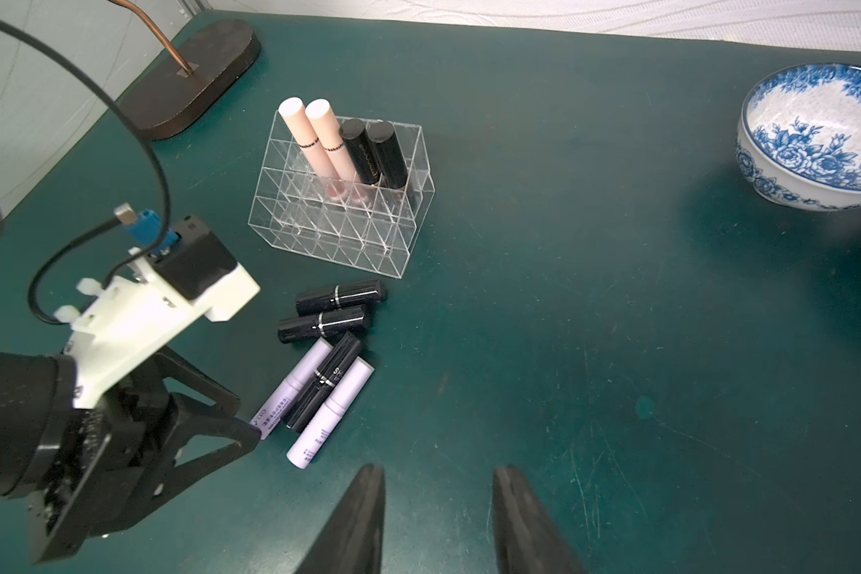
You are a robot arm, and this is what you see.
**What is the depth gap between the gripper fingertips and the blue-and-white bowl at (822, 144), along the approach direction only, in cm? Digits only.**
23.7

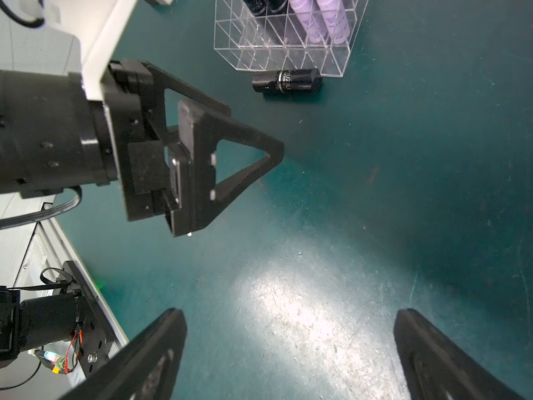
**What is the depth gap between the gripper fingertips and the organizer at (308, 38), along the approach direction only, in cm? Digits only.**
21.7

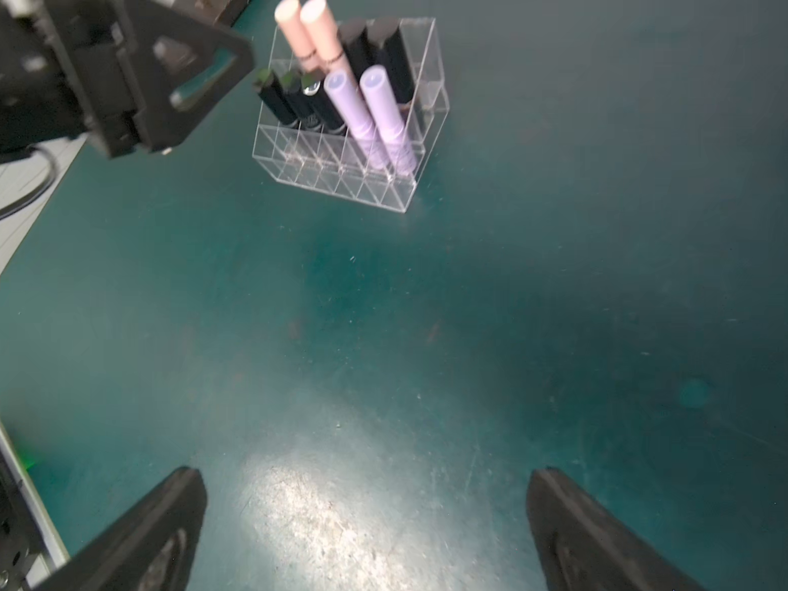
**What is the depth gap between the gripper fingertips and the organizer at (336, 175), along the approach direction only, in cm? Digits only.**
27.0

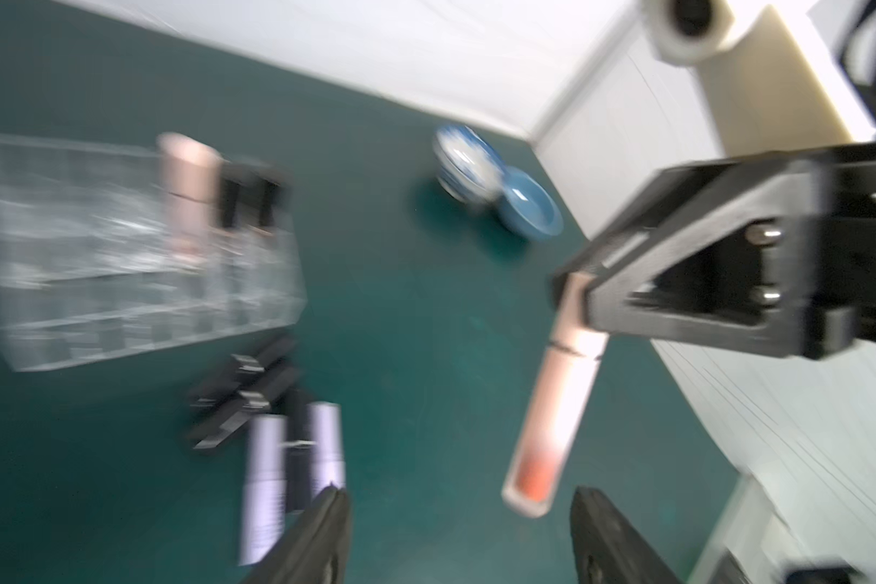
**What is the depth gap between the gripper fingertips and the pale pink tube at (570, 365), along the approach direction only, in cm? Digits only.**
4.8

